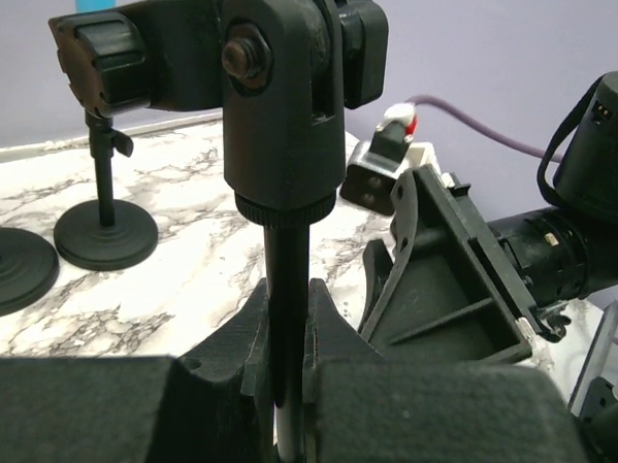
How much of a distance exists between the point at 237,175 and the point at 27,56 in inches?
23.52

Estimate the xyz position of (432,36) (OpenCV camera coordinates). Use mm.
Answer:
(224, -353, 729)

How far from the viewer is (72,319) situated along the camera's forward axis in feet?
1.315

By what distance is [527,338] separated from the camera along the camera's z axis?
0.158 m

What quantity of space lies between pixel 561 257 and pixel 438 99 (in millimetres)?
612

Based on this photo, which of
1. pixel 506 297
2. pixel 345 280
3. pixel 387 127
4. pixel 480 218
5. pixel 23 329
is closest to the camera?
pixel 506 297

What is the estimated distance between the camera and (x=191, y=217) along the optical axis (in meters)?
0.554

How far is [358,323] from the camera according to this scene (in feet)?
1.630

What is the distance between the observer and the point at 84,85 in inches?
2.91

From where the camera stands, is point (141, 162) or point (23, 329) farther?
point (141, 162)

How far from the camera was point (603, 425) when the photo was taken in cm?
44.1

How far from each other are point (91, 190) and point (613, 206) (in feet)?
1.845

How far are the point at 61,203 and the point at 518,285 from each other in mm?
528

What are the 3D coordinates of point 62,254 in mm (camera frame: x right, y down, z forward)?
(-273, 25, 446)

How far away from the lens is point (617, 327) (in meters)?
0.629

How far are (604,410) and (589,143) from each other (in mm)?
413

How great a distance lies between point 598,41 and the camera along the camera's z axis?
0.574m

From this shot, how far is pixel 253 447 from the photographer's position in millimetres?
65

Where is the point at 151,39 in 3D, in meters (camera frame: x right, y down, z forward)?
(-0.028, -0.034, 0.072)

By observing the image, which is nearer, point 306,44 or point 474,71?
point 306,44

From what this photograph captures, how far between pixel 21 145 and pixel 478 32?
2.405 ft

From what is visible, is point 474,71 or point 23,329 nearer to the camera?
point 23,329

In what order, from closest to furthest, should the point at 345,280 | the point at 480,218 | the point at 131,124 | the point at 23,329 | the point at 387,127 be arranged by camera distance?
the point at 480,218
the point at 387,127
the point at 23,329
the point at 345,280
the point at 131,124
